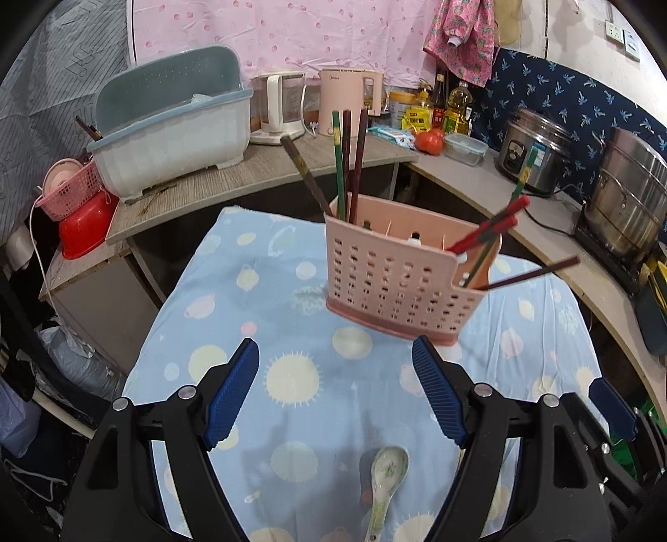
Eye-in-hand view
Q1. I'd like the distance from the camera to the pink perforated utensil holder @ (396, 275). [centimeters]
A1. About 25.3 cm

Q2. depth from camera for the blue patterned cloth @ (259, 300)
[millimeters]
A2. About 344 mm

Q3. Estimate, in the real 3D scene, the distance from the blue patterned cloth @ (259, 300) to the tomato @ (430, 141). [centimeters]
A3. About 71.5 cm

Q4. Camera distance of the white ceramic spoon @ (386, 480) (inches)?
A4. About 7.4 in

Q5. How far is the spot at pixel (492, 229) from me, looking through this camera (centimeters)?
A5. About 16.8 cm

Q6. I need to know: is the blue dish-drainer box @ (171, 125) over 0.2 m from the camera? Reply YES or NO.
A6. YES

